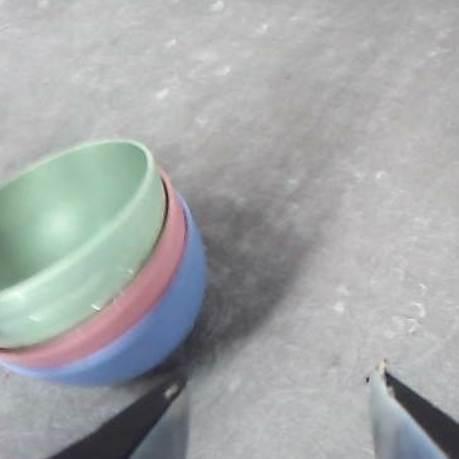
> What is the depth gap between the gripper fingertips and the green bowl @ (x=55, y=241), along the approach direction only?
25.1 centimetres.
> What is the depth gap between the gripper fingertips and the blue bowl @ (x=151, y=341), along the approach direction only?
15.6 centimetres.
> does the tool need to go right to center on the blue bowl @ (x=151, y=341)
No.
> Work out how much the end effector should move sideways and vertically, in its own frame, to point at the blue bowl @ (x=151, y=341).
Left 7.0 centimetres, down 7.2 centimetres.
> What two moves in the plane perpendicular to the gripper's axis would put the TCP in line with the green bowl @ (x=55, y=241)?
Left 15.3 centimetres, down 4.6 centimetres.
